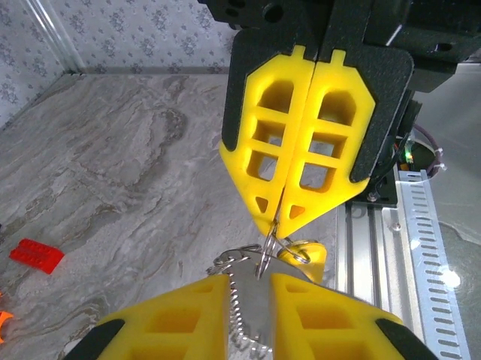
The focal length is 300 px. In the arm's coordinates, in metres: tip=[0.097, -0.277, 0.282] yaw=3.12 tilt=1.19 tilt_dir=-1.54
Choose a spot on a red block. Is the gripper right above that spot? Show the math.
Red block: pixel (31, 253)
Where the gripper would land: below the picture
Error right in the picture ≈ -0.332 m
Error up in the picture ≈ 0.158 m
Picture right, in the arm's axes = (cos(yaw), sin(yaw)) = (cos(3.12), sin(3.12)) = (-1.000, 0.022)
Picture up, in the arm's axes = (-sin(yaw), cos(yaw)) = (-0.022, -1.000)
Move = error right * picture right + error up * picture up = -0.332 * (-1.000, 0.022) + 0.158 * (-0.022, -1.000) = (0.329, -0.165) m
Target = tip + move = (0.097, -0.277) + (0.329, -0.165) = (0.426, -0.442) m
Distance to move = sqrt(0.329^2 + (-0.165)^2) = 0.368 m
Lined up (within 0.02 m)? 0.368 >= 0.02, so no
